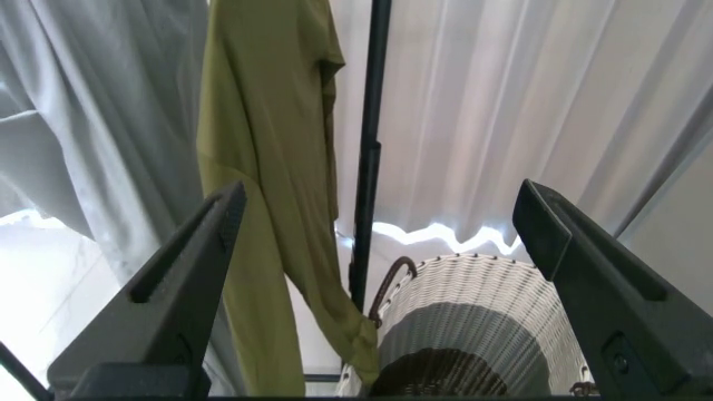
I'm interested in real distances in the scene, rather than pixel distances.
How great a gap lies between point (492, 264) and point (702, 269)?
27.23 inches

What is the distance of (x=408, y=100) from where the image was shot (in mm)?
1181

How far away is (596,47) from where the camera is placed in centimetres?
106.7

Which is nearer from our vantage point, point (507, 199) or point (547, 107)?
point (547, 107)

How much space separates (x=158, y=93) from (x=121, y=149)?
81 millimetres

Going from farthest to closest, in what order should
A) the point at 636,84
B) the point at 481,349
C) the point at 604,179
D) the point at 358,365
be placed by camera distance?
the point at 604,179
the point at 636,84
the point at 481,349
the point at 358,365

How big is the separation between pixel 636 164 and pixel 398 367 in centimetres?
112.0

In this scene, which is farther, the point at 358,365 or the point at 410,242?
the point at 410,242

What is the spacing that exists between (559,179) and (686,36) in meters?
0.546

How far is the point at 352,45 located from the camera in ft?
3.283

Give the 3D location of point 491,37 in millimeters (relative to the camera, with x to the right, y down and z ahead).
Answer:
(407, -484, 1061)

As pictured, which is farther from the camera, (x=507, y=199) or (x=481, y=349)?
(x=507, y=199)

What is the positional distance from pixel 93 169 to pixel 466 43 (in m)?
1.028

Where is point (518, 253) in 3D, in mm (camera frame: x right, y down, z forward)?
(667, 217, 1459)

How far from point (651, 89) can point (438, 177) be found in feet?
2.352

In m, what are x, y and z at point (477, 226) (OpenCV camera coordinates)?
(0.515, 0.111, 1.511)

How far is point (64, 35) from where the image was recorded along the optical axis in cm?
31.7

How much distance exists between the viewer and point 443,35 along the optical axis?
105.5 centimetres

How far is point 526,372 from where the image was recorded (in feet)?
2.583

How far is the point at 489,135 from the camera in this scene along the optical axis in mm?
1250

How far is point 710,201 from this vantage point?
3.157 feet

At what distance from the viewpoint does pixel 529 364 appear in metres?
0.776

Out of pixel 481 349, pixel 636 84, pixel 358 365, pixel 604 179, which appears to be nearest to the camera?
pixel 358 365
